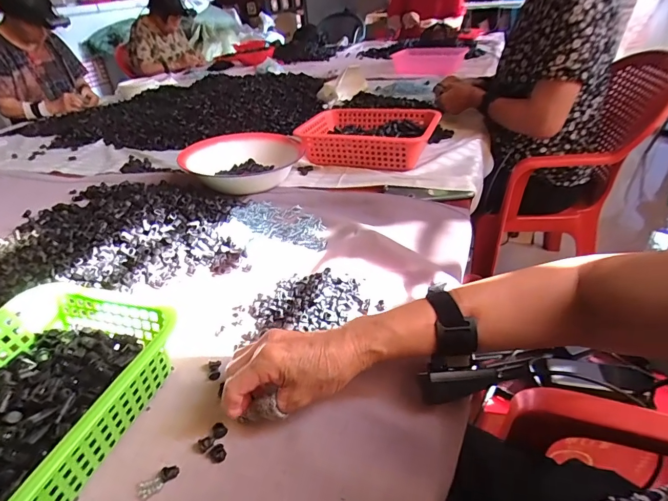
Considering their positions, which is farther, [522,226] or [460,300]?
[522,226]

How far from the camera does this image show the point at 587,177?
1115 millimetres

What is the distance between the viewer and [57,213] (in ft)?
2.685

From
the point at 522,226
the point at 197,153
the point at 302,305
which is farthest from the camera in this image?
the point at 522,226

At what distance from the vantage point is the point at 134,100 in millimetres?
1708

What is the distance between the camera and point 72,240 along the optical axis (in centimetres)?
63.4

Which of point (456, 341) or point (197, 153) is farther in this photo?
point (197, 153)

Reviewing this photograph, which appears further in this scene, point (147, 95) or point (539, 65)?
point (147, 95)

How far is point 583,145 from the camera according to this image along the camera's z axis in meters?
1.101

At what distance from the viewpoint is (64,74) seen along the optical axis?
216.8 centimetres

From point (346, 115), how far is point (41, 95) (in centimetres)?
190.5

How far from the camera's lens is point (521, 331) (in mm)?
352

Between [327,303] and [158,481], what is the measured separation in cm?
25.5

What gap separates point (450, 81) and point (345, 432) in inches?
46.67

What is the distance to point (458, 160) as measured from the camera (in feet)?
3.063

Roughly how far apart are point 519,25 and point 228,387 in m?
1.190

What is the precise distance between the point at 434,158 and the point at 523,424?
0.670 meters

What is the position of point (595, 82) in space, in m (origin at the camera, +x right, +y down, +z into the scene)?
(0.656, -0.422, 0.983)

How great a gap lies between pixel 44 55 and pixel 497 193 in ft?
7.792

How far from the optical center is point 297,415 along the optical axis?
374 millimetres

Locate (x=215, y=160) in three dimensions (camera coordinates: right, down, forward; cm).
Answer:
(-27.8, -21.2, 92.1)

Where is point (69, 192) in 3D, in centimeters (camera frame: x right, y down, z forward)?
(-63.8, -13.9, 94.6)

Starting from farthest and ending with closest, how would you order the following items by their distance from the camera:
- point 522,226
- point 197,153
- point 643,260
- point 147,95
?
point 147,95, point 522,226, point 197,153, point 643,260
